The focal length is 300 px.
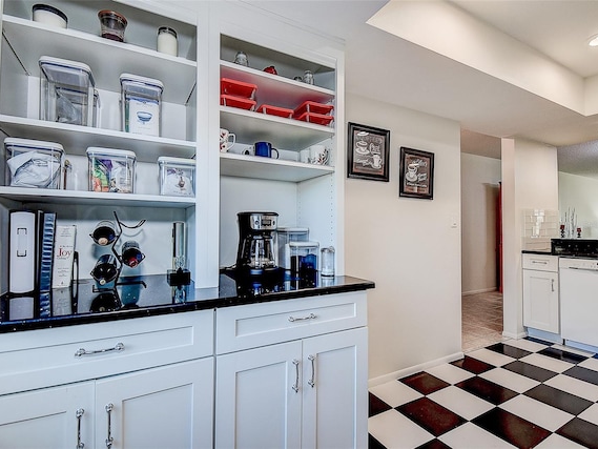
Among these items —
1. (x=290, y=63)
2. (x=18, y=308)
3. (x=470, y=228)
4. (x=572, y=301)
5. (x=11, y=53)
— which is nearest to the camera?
(x=18, y=308)

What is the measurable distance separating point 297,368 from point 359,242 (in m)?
1.17

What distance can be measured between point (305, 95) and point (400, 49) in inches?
22.1

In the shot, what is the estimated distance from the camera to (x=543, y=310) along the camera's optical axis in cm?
318

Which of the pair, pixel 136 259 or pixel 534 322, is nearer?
pixel 136 259

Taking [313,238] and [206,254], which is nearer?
[206,254]

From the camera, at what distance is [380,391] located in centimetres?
218

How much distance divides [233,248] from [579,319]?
3280 mm

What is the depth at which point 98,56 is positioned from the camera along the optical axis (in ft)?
3.95

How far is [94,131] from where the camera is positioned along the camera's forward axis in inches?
43.5

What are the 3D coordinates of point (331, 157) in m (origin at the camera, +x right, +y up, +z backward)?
(0.17, 0.35, -1.59)

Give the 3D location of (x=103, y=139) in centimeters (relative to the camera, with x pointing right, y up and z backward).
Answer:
(-79, 34, -118)

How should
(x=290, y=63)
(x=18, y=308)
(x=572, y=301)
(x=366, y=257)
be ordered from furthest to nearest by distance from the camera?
(x=572, y=301), (x=366, y=257), (x=290, y=63), (x=18, y=308)

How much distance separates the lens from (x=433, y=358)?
259cm

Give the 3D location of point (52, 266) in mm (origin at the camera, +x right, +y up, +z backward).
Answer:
(-978, -166, -1156)

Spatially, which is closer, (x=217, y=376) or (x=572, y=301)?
(x=217, y=376)

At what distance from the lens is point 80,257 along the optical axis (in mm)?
1366

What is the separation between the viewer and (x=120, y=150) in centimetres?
120

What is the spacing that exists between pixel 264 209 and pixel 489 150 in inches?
181

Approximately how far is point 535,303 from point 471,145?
7.95 ft

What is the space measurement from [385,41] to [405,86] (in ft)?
1.86

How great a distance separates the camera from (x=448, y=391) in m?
2.17

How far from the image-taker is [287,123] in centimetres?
147
